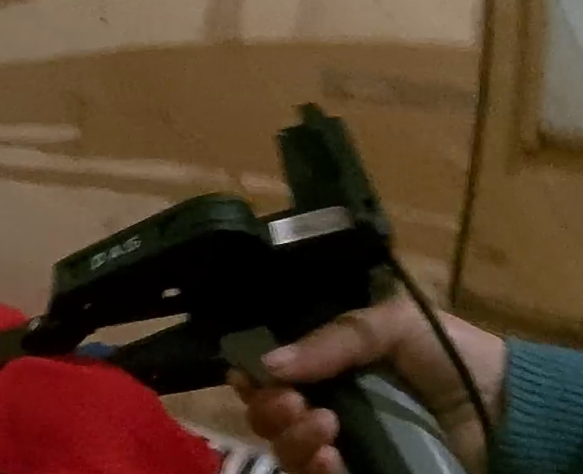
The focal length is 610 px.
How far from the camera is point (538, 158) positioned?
0.736 metres

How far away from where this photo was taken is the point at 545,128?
0.738 meters

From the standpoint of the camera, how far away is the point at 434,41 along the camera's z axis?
816 mm

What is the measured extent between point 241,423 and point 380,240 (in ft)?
2.232

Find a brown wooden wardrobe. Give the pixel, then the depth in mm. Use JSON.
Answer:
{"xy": [219, 24], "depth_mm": 980}

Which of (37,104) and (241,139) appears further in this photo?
(37,104)

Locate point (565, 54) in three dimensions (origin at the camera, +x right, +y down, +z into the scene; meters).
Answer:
(0.377, -0.258, 0.736)

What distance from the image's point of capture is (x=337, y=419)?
0.769 feet

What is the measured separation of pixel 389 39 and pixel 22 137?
792 mm

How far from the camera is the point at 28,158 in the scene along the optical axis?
46.10 inches

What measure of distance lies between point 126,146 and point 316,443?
90.1 centimetres

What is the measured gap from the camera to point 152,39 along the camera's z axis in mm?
1046

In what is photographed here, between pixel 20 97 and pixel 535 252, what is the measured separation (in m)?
1.066

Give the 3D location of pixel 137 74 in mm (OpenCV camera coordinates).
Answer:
(-269, -304, 1051)

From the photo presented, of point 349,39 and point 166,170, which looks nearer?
point 349,39

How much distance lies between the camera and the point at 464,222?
0.772m

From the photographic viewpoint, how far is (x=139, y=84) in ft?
3.429

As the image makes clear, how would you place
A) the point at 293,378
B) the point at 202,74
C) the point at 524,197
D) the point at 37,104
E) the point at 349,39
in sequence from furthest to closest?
the point at 37,104 → the point at 202,74 → the point at 349,39 → the point at 524,197 → the point at 293,378
